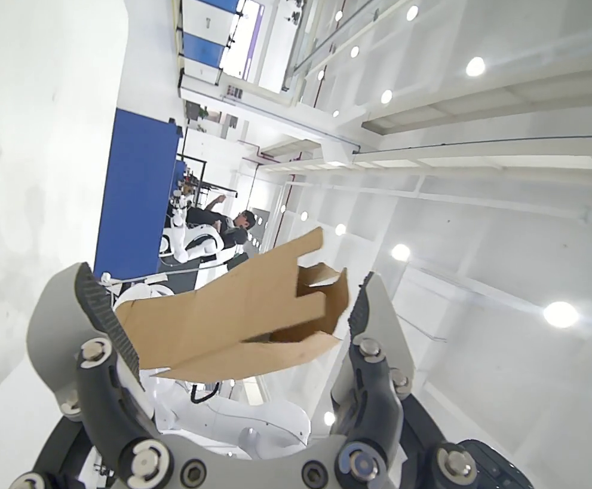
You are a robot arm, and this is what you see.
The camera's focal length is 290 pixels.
Identify the one closer to the camera: the point at x=11, y=399 or the point at x=531, y=397.
Answer:
point at x=11, y=399
depth from camera for the point at x=158, y=144
(in metres) No need to be exact. Leave out the unit.
Answer:
1.0
Determine the distance from the point at x=0, y=339 to the point at x=267, y=204. (in metres) No need to be exact. Leave out the unit.
Answer:
8.8
Which is nearest the camera out of the point at x=209, y=248 and the point at x=411, y=201?
Answer:
point at x=209, y=248
What's the distance from my viewpoint to the point at x=0, y=339? (in metres) No need to be exact. Leave out the unit.
Answer:
0.3
Give the depth of the point at x=267, y=204 relative to the camera. (in metres) No need to be exact. Leave out the unit.
Answer:
8.9
